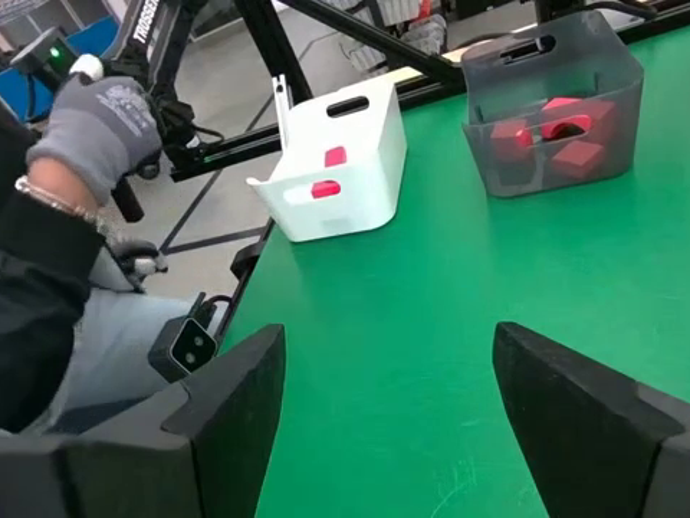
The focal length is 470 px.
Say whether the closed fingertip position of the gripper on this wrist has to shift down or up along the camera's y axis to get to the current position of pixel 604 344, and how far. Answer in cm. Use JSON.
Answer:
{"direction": "down", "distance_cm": 3.1}

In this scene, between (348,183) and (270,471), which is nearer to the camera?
(270,471)

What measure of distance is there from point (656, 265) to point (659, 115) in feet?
0.613

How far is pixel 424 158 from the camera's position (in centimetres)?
51.0

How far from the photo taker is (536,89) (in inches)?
19.72

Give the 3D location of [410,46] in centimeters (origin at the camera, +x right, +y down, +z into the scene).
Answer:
(8.2, -26.6, 58.3)

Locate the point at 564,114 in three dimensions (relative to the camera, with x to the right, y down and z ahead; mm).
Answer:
(163, -107, 344)

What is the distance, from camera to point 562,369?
0.257ft

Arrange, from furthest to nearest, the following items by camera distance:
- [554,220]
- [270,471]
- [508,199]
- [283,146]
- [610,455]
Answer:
[283,146] > [508,199] > [554,220] > [270,471] > [610,455]

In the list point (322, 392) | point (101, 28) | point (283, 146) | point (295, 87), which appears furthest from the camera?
point (101, 28)

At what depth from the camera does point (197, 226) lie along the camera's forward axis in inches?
101.76

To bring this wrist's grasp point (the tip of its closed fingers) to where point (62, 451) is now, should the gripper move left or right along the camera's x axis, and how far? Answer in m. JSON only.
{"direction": "left", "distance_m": 0.032}

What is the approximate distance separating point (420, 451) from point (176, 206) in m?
2.895

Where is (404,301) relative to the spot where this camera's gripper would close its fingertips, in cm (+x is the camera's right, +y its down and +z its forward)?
(3.6, 1.4, 25.4)

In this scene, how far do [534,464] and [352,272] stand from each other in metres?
0.330

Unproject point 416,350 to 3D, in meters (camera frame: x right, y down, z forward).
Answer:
(0.050, 0.064, 0.325)

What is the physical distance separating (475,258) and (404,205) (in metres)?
0.115

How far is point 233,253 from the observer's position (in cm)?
220.4

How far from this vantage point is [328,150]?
55.8 centimetres

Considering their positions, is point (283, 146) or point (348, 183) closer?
point (348, 183)

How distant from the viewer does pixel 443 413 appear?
281 millimetres

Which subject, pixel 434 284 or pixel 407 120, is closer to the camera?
pixel 434 284

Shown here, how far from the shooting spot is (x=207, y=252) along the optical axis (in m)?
2.309

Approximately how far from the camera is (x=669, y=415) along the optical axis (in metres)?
0.063

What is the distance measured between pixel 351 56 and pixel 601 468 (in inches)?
105.82

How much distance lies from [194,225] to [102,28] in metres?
1.908

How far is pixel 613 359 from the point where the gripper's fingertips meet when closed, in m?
0.215
